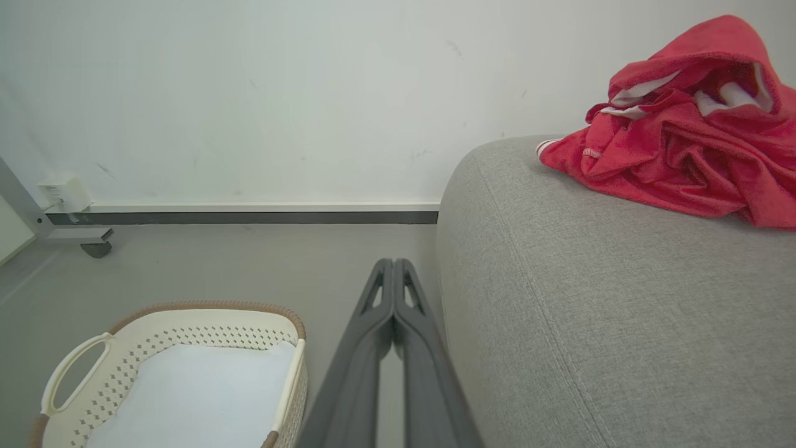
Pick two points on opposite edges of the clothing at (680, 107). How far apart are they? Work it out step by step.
Physical span: about 15.0 cm
Edges: (662, 208), (695, 25)
Apparent span = sqrt((695 - 662)^2 + (208 - 25)^2) = 186 px
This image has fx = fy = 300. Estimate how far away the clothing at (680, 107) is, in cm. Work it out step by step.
Depth = focal length * physical span / apparent span = 300 * 15.0 / 186 = 24.2 cm
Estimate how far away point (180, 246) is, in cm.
80.7
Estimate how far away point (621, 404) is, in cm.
17.1
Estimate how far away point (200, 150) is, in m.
0.74
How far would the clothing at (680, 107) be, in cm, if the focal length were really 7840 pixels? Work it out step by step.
Depth = focal length * physical span / apparent span = 7840 * 15.0 / 186 = 632.3 cm
